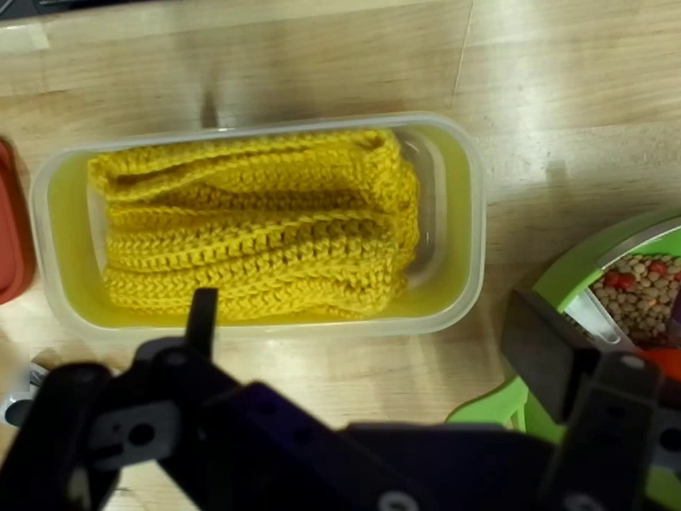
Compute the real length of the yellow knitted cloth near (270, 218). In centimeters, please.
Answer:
18.4cm
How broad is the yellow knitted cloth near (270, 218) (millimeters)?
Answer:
96mm
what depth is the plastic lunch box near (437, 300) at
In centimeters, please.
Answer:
29.8cm
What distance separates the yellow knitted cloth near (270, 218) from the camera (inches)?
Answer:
10.5in
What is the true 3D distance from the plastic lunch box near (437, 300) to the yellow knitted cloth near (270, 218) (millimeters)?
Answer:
110mm
